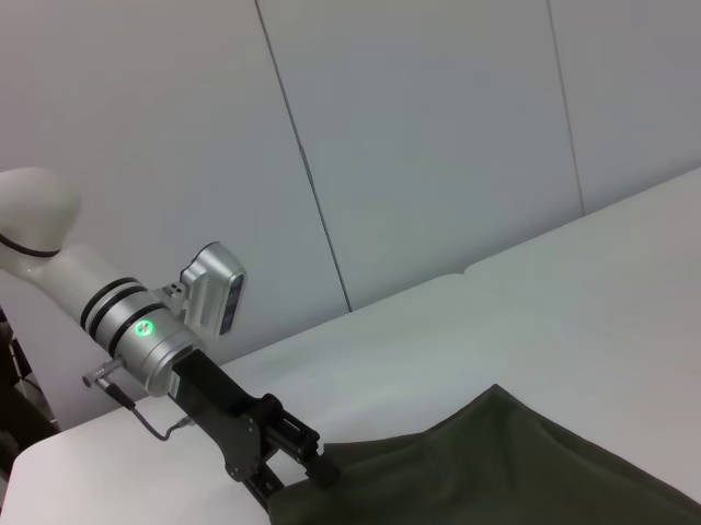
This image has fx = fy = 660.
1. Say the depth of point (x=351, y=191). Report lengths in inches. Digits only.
34.4
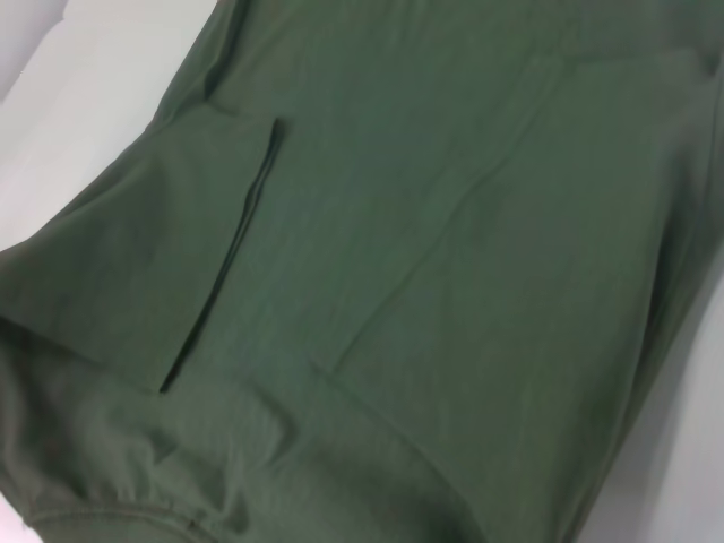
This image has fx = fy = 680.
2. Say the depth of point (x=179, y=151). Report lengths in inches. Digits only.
19.3
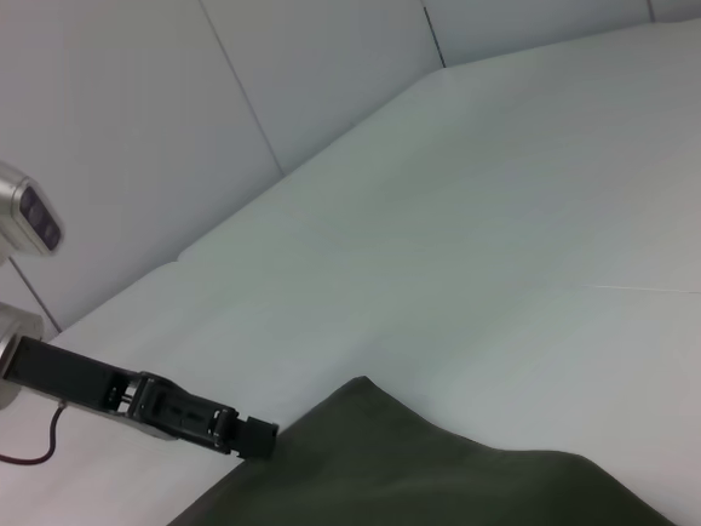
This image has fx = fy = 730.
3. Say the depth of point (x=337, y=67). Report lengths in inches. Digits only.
44.5
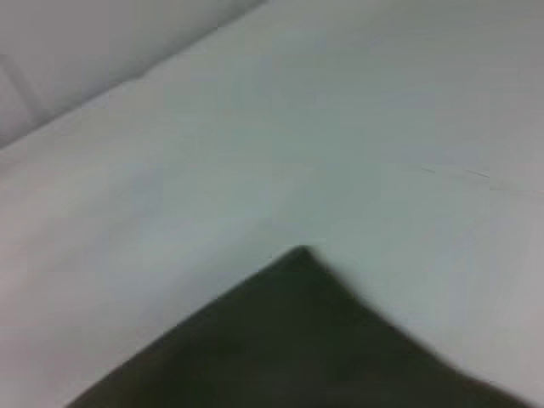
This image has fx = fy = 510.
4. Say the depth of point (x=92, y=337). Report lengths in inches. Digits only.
14.9
